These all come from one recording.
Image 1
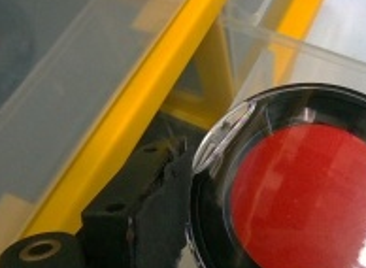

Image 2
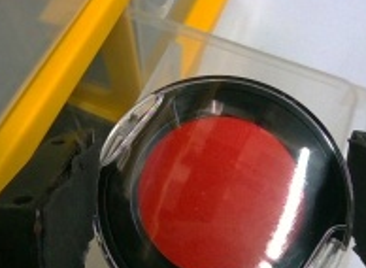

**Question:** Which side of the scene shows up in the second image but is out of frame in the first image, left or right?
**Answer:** Right.

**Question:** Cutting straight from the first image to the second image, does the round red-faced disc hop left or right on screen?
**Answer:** Left.

